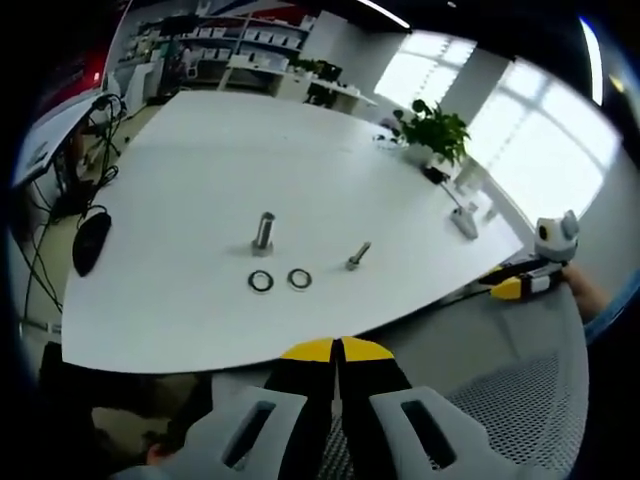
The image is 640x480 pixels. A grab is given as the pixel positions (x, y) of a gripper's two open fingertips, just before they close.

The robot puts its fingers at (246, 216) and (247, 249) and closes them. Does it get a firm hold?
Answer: No

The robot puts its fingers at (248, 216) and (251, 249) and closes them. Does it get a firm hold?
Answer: No

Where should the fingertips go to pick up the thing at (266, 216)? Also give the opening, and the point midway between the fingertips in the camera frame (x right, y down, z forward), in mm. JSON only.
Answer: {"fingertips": [[251, 229], [278, 235]], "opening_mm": 39, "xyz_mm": [-94, -16, 286]}

